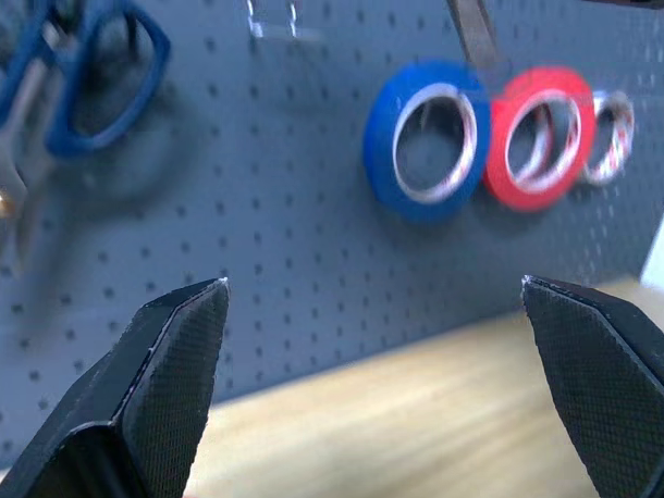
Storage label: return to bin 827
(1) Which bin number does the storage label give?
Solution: The label says bin 827.
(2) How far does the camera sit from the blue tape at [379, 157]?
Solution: 299mm
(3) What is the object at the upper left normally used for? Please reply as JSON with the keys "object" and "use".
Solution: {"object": "scissors", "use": "cutting things such as paper or tape"}
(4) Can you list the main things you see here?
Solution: There are scissors, several rolls of tape and a pegboard above a pale wooden surface, with two dark gripper fingers in front.
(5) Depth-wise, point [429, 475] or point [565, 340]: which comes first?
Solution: point [565, 340]
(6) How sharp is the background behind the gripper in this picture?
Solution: Quite blurry and out of focus
